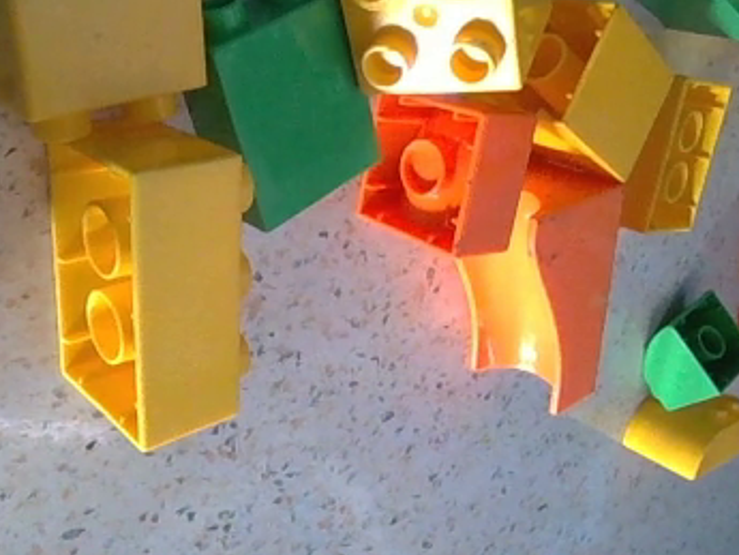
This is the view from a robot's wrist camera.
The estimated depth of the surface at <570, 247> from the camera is 20.7cm.
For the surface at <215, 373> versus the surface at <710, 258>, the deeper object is the surface at <710, 258>.
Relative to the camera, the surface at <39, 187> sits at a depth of 14.1cm.
